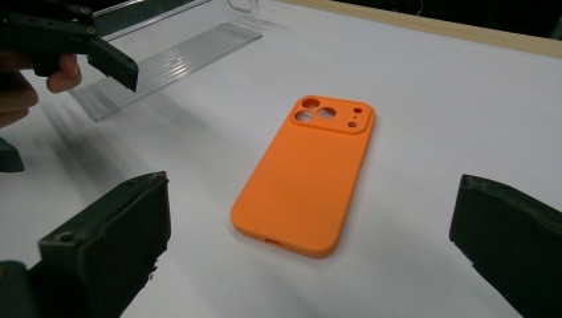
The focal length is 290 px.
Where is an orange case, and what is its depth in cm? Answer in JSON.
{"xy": [289, 208], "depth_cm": 19.3}
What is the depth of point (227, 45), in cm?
40.7
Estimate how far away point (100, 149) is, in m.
0.284
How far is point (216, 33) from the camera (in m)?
0.442
